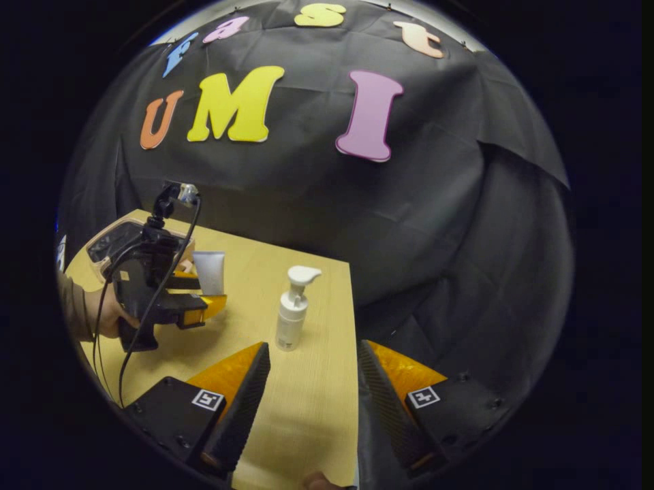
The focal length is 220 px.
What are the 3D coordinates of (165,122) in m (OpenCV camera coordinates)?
(-0.611, -0.576, 0.570)

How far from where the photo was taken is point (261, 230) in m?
0.776

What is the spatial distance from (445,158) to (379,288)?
600 millimetres

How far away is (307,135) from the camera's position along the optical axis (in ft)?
1.998

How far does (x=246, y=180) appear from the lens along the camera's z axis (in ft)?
2.249

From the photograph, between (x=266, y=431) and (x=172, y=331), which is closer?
(x=266, y=431)

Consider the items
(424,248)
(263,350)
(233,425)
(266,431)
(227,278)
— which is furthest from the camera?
(424,248)

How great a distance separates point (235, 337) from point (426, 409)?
0.426 meters

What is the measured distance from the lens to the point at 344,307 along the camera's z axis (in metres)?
0.579

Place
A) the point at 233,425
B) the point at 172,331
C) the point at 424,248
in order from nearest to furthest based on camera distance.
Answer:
1. the point at 233,425
2. the point at 172,331
3. the point at 424,248

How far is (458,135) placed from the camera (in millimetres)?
580

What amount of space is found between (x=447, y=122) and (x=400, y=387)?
0.818m

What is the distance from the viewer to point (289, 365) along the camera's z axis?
1.210 feet

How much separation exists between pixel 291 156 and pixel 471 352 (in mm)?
960

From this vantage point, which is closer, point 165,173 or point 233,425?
point 233,425

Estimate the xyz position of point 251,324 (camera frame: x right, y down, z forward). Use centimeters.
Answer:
(-16.5, 19.4, 44.0)

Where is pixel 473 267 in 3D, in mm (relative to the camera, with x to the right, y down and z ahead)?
(528, 77, 675)

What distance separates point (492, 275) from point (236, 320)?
0.775 meters

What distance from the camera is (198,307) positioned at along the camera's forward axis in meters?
0.257

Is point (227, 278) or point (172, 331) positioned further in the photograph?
point (227, 278)

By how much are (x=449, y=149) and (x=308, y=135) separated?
462 mm

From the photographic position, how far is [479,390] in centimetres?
5.9

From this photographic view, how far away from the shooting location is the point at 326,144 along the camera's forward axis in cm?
62.0
